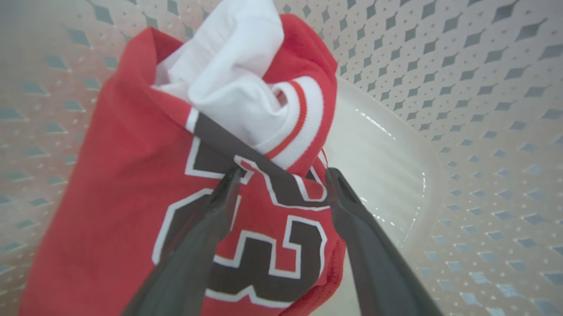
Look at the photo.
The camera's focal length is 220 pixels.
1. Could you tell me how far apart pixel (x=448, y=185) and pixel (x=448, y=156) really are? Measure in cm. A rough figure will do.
2 centimetres.
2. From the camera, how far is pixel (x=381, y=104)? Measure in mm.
151 millimetres.
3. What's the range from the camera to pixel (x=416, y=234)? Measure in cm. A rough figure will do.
15 centimetres.
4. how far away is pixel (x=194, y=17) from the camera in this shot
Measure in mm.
110 millimetres.
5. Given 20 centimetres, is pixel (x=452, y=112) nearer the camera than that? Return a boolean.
True
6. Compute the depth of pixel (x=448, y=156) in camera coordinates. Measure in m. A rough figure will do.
0.14 metres.
